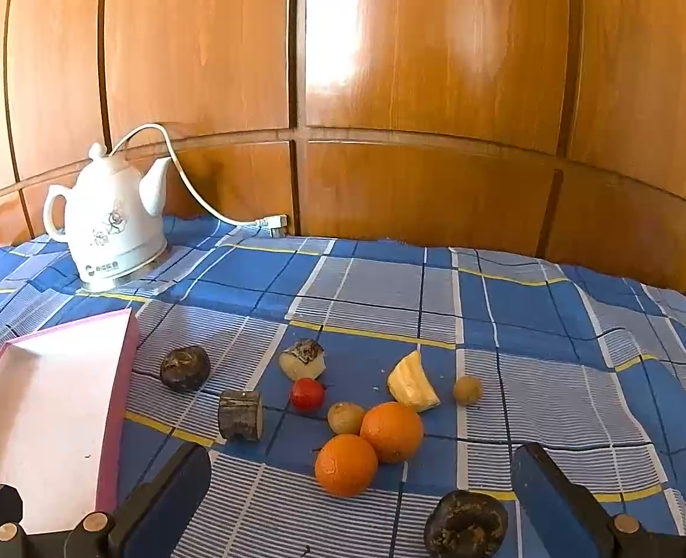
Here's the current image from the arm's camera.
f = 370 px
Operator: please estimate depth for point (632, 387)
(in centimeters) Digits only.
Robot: 26.3
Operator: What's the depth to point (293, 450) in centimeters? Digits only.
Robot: 22.9
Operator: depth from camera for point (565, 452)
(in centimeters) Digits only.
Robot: 21.5
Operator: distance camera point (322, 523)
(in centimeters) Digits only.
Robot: 18.0
